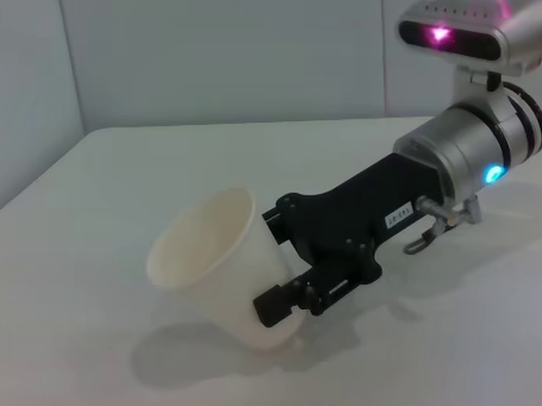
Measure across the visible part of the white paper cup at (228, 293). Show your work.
Physical size ≈ 9.5 cm
Edge pixels: (188, 211), (256, 348)
Apparent size = √((256 - 188)² + (348 - 211)²) = 153 px
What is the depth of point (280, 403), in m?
0.419
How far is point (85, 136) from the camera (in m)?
0.978
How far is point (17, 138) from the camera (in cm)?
79.5
